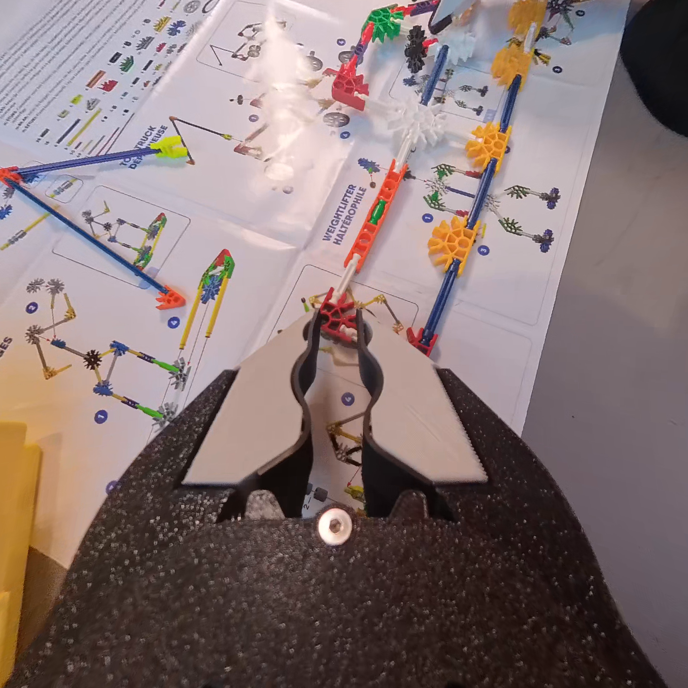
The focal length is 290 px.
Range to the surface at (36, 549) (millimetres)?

132

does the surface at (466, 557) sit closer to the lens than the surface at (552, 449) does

yes

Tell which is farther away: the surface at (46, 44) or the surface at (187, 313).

surface at (46, 44)

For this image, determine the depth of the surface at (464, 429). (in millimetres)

76

